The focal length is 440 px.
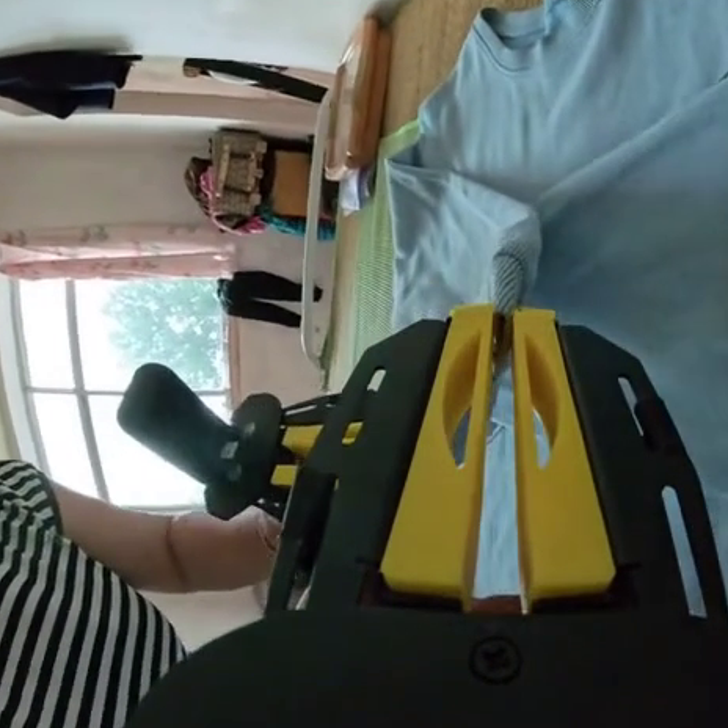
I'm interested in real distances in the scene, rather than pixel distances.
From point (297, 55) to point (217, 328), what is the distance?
2.84 meters

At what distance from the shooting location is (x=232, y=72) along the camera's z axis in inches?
44.22

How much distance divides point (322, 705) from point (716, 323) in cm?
21.3

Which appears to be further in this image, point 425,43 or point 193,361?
point 193,361

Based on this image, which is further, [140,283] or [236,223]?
[140,283]

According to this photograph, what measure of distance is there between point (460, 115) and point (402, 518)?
466 millimetres

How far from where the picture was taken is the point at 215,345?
3681 mm

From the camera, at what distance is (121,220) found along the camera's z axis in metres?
2.94

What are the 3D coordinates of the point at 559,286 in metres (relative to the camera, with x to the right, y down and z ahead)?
(0.130, -0.052, 0.273)

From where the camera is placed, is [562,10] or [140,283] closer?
[562,10]

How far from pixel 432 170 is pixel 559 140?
23.5 cm

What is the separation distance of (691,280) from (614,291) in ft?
0.18

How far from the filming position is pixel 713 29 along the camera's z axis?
0.13m

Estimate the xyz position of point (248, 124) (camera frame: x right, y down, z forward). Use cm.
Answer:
(-66.2, -119.9, 212.1)

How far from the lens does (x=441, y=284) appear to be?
459 mm

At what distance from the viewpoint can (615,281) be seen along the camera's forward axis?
0.737 feet

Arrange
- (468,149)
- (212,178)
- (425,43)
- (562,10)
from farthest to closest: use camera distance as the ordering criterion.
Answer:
(212,178) > (425,43) > (468,149) > (562,10)

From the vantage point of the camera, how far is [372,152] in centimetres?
76.5

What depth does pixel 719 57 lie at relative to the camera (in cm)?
13.5

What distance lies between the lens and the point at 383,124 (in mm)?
745

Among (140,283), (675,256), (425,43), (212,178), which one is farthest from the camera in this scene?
(140,283)

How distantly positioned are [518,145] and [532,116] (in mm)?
28

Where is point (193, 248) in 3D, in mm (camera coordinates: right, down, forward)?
(-1278, -799, 3159)
